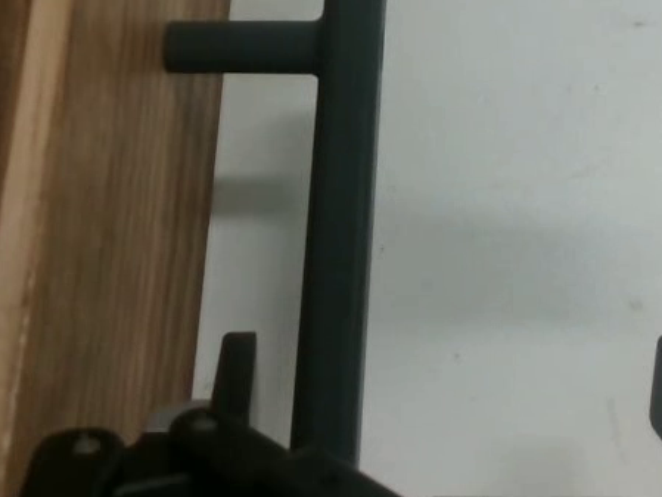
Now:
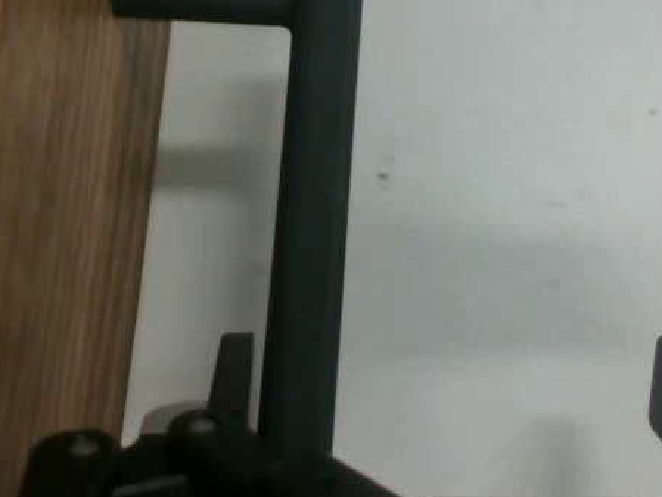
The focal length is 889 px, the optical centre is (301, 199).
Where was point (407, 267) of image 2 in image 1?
out of view
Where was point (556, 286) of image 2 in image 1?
out of view
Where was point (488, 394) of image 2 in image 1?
out of view
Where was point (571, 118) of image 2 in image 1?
out of view
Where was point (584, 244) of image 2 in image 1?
out of view
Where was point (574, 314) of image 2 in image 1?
out of view
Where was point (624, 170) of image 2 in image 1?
out of view
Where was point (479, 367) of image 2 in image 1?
out of view
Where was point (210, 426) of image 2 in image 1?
on the gripper
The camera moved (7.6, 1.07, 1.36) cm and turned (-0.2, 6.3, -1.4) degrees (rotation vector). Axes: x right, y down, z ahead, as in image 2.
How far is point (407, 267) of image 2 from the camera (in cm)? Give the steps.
Same point in image 1: out of view, so can't triangulate
Depth by eye ~ 24.3 cm
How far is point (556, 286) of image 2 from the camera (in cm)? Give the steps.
Same point in image 1: out of view, so can't triangulate
Depth by eye ~ 23.9 cm
